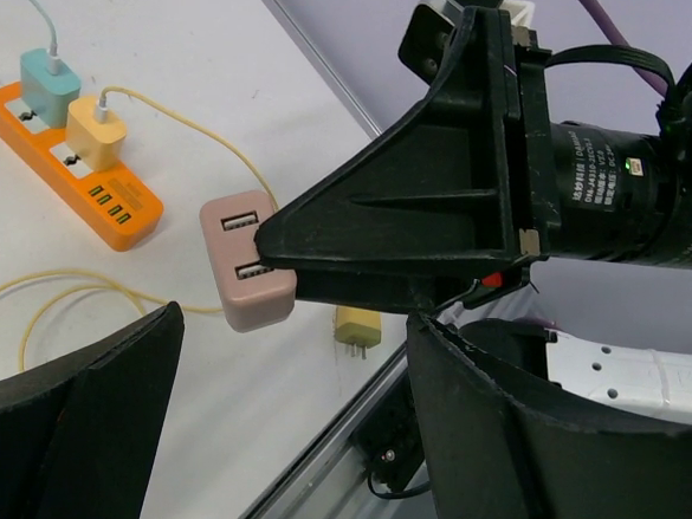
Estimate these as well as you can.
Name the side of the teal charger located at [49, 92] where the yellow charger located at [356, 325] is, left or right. Right
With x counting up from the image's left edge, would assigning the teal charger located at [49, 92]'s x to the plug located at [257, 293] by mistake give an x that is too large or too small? Too small
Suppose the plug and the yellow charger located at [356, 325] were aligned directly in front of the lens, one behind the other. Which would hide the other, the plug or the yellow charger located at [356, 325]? The plug
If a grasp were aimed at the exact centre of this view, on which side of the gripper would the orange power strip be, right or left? Left
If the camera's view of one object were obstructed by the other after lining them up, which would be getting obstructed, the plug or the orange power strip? The orange power strip
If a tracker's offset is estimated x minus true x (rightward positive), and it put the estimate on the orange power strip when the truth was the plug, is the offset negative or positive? Negative
